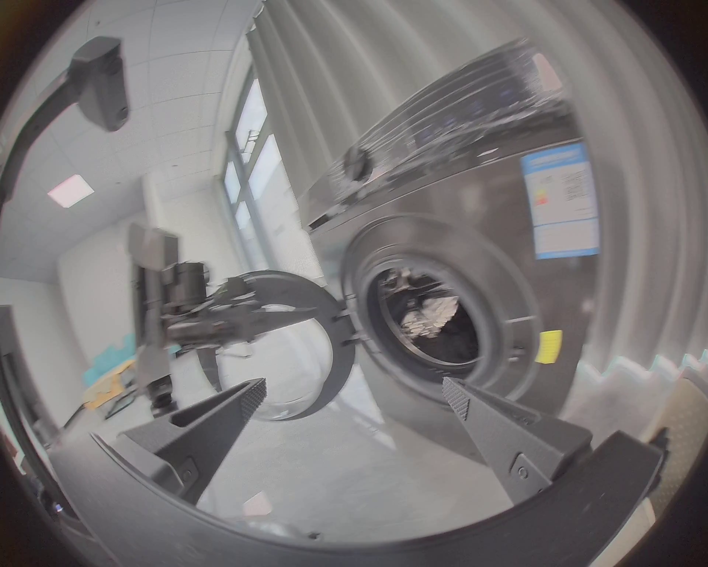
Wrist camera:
How far is the point at (210,197) away from the point at (408,393) (centimeters)?

Looks like 442.8 cm.

Please compute the straight-line distance between the point at (235,188) and the point at (299,202). [centimeters]

Somewhere around 317.8 cm.

Give the depth of the point at (299,202) relative to the camera. [centimeters]

Depth: 49.6 cm.

What's the camera's distance to the point at (244,435) (centimeters)?

It's roughly 72.6 cm from the lens.

how far the point at (244,435) from the point at (412,350)
[centimeters]

Best guess: 95.6 cm.

Is the point at (412,350) out past 20 cm from the camera?

yep

